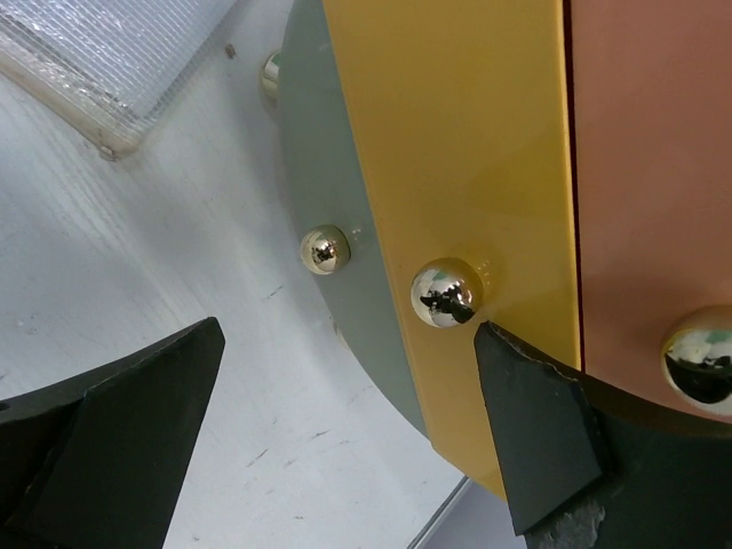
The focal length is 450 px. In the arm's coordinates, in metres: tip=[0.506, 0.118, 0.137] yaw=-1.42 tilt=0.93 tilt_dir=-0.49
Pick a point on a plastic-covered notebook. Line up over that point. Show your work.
Plastic-covered notebook: pixel (108, 62)
Spot straight below the gripper: (220, 279)
Gap right in the image ≈ -0.046 m
Gap up in the image ≈ 0.099 m
Image right, in the arm's axes = (cos(yaw), sin(yaw)) = (cos(-1.42), sin(-1.42)) = (0.150, -0.989)
Image up, in the arm's axes = (-sin(yaw), cos(yaw)) = (0.989, 0.150)
Move = gap right × image right + gap up × image up = -0.046 × (0.150, -0.989) + 0.099 × (0.989, 0.150) = (0.091, 0.060) m
New position = tip + move = (0.506, 0.118) + (0.091, 0.060) = (0.597, 0.178) m
Length of the move = √(0.091² + 0.060²) = 0.109 m
Lined up already (within 0.02 m)? 0.109 ≥ 0.02, so no
